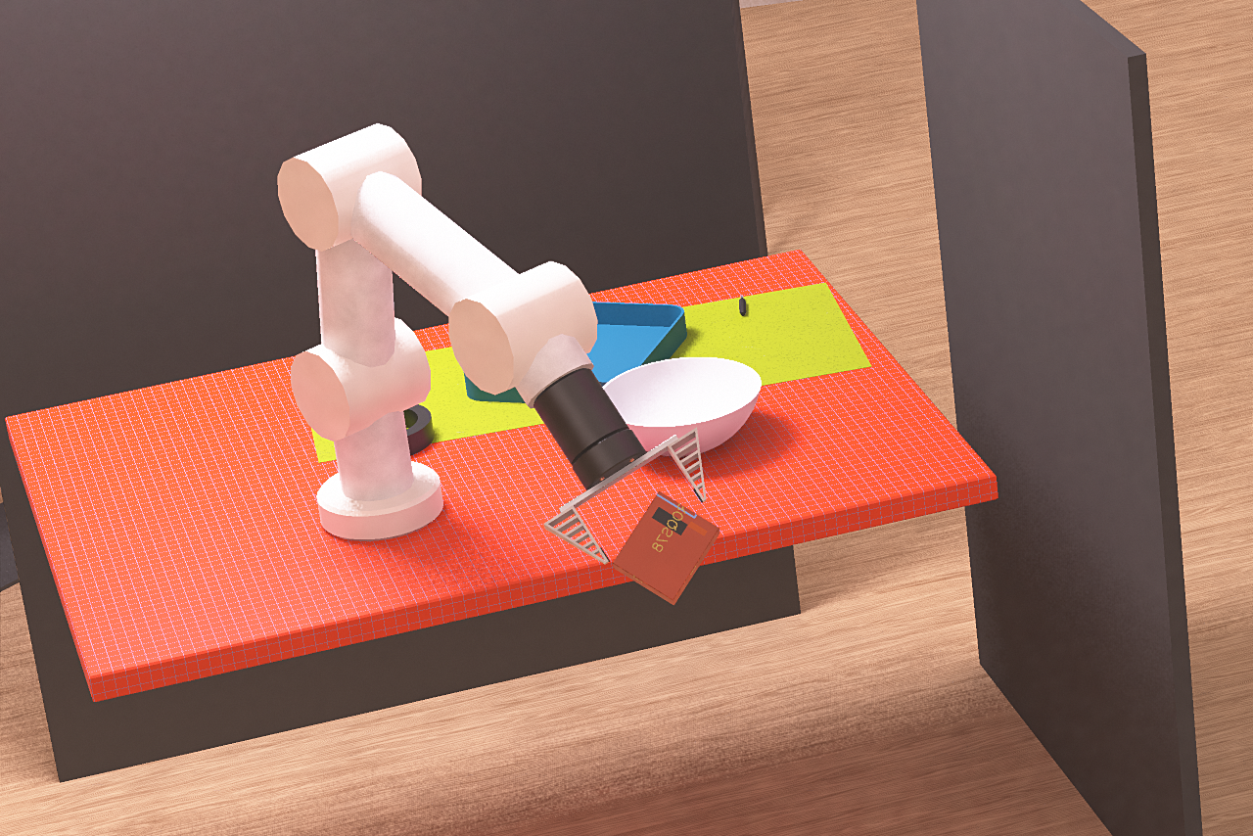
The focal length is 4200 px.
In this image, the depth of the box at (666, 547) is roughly 4.05 metres.
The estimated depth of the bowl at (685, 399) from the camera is 4.57 metres.
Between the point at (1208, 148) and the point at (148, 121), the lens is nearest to the point at (148, 121).
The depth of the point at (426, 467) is 4.45 metres.
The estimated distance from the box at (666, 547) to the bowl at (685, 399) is 0.54 metres.
